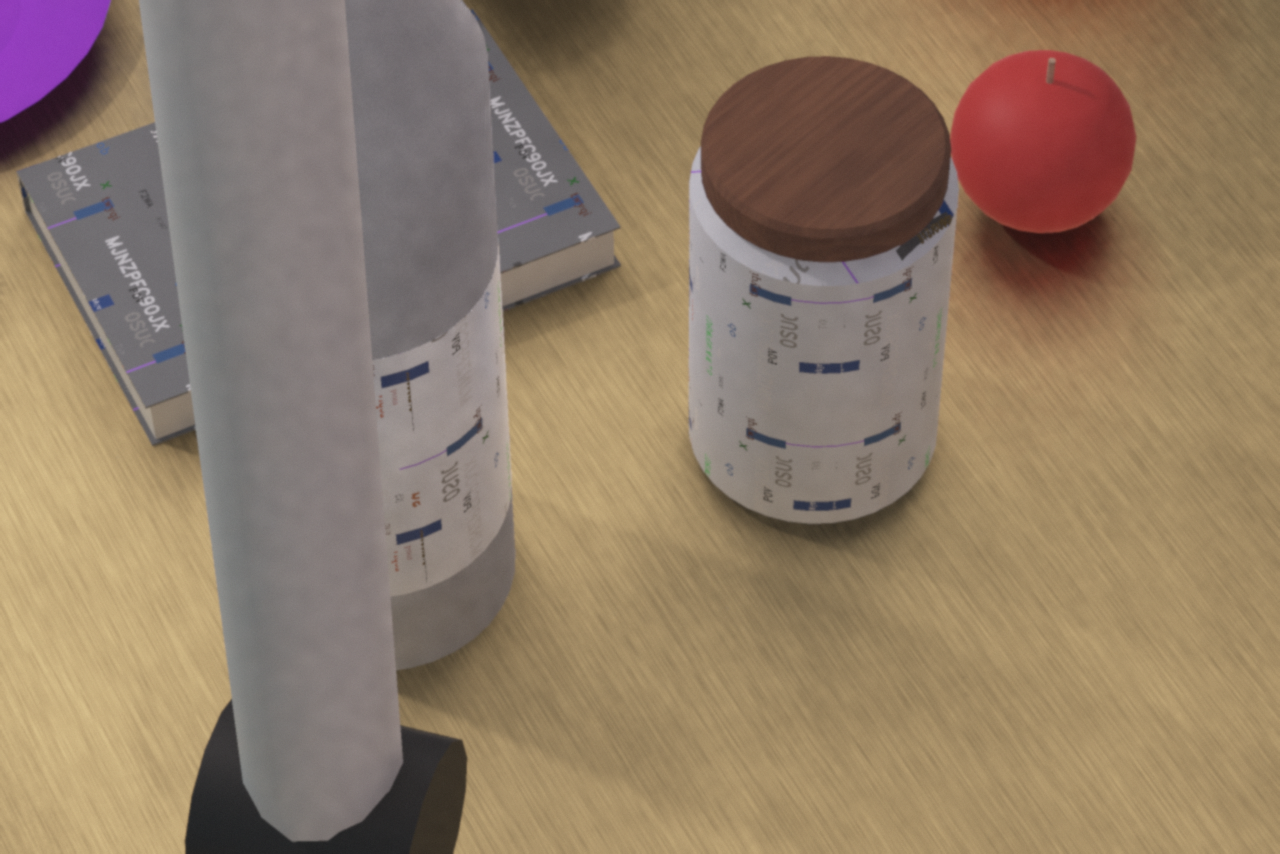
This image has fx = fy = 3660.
Q1. What's the z-distance of the jar seen at (x=819, y=288) from the camera (millimetres)? Answer in a sentence.
A1. The distance between the lens and the jar seen at (x=819, y=288) is 1119 mm.

Q2. What distance separates the spot at pixel (x=465, y=506) from the camera (millimetres)? Answer in a sentence.
A2. The spot at pixel (x=465, y=506) is at a depth of 1135 mm.

Q3. how far the jar seen at (x=819, y=288) from the spot at pixel (x=1030, y=128)
I need it in millimetres. Answer in a sentence.
A3. The real-world distance between the jar seen at (x=819, y=288) and the spot at pixel (x=1030, y=128) is approximately 169 mm.

Q4. How far apart are the spot at pixel (x=1043, y=547) and the spot at pixel (x=465, y=506) in real space, point to point (millimetres)? Answer in a sentence.
A4. Between the spot at pixel (x=1043, y=547) and the spot at pixel (x=465, y=506), the distance is 203 mm.

Q5. How far into the scene is the spot at pixel (x=1043, y=547), counting from the camera (millimetres)? Answer in a sentence.
A5. From the look of it, the spot at pixel (x=1043, y=547) is 1211 mm from the camera.

Q6. Tell me if the spot at pixel (x=1022, y=396) is beyond 500 mm from the camera.
A6. Yes.

Q7. How far would I have to move to get from the spot at pixel (x=485, y=387) to the spot at pixel (x=182, y=384) in a straight line (millimetres)? Answer in a sentence.
A7. From the spot at pixel (x=485, y=387) to the spot at pixel (x=182, y=384) it is 163 mm.

Q8. Compute the depth of the spot at pixel (x=853, y=80) in camera coordinates. I need it in millimetres. Answer in a sentence.
A8. The depth of the spot at pixel (x=853, y=80) is 1145 mm.

